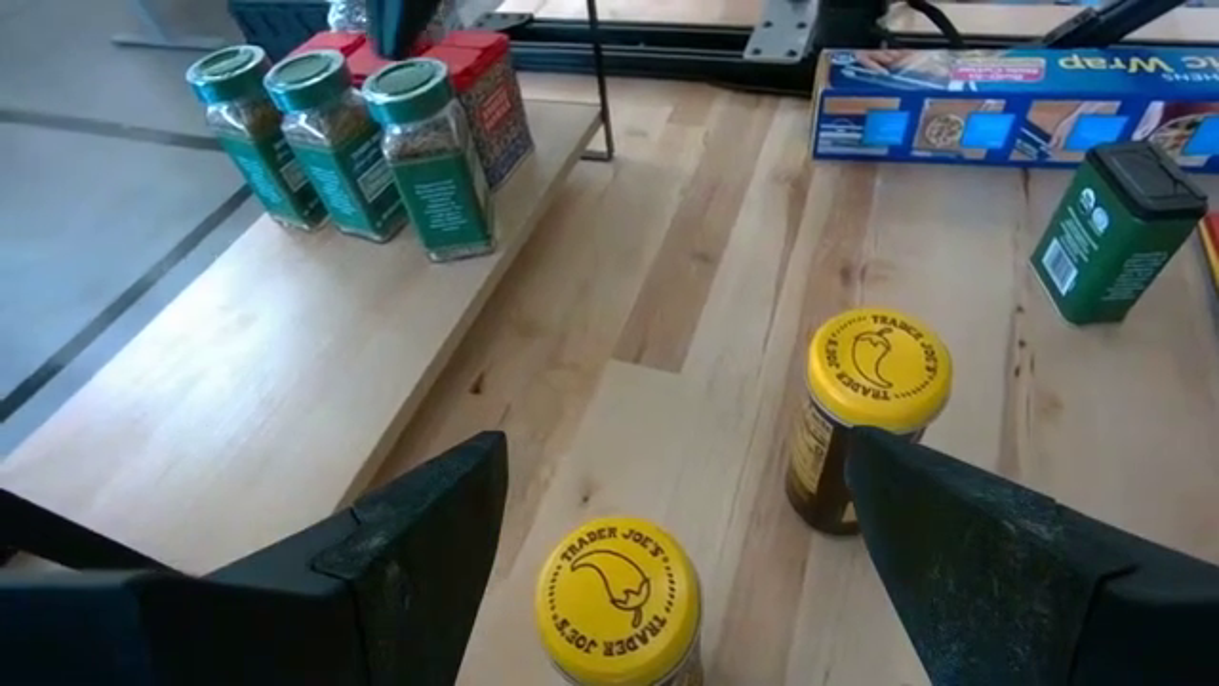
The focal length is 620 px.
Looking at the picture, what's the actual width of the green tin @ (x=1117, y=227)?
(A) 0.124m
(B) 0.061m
B
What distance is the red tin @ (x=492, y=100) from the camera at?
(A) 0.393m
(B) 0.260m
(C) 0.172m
A
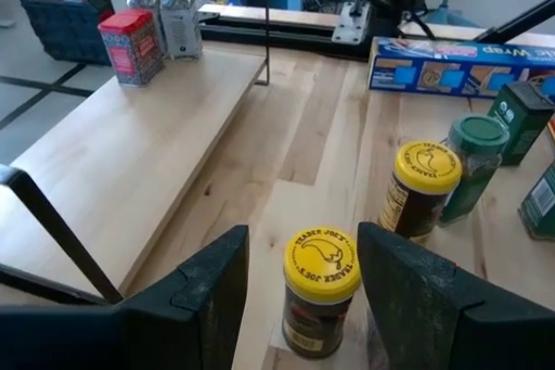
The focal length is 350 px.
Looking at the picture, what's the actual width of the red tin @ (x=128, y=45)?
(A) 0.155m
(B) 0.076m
B
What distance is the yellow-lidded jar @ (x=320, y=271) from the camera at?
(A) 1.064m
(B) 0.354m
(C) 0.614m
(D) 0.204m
D
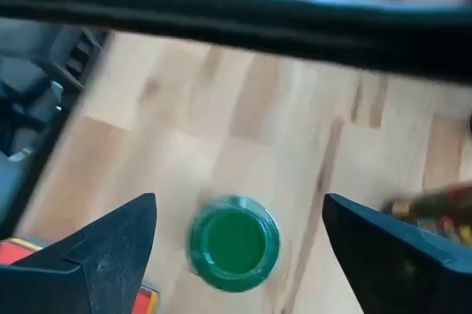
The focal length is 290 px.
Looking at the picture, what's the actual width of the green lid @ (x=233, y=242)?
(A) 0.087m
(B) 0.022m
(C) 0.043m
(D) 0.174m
C
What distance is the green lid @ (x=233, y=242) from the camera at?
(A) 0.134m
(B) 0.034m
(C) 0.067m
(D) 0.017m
A
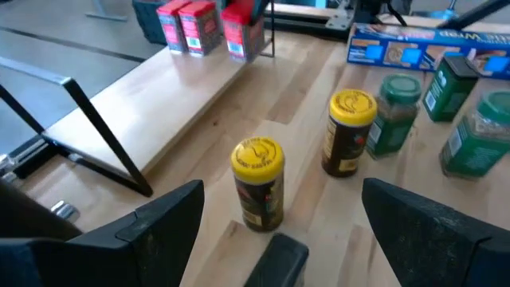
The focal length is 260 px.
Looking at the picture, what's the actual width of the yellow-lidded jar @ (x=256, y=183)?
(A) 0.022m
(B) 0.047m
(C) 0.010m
B
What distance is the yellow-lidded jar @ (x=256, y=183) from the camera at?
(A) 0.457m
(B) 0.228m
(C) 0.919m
B
